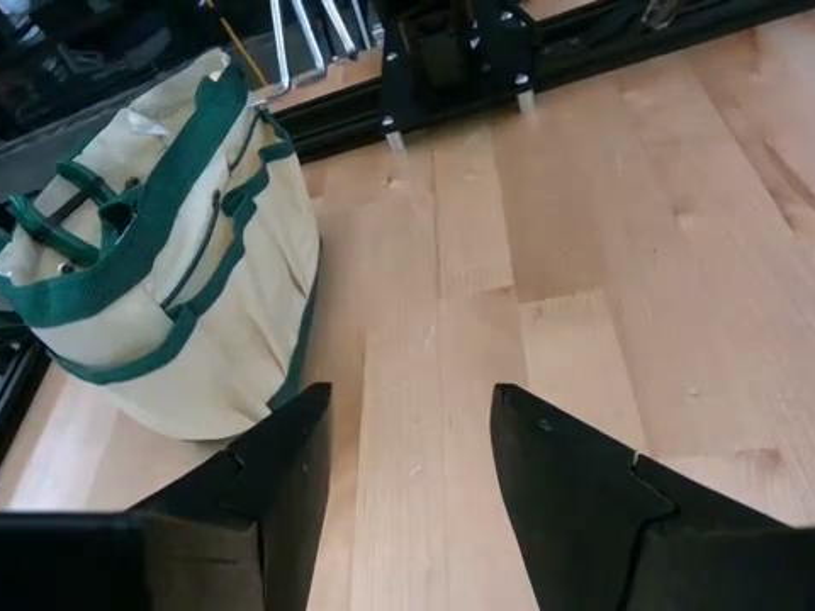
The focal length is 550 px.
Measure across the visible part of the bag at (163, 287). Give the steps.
Physical span ≈ 17.8 cm
Edge pixels: (65, 368), (301, 176)
Apparent span = √((301 − 65)² + (368 − 176)²) = 304 px
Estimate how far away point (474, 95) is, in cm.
42.6
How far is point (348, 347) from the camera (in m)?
0.35
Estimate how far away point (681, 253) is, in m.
0.30
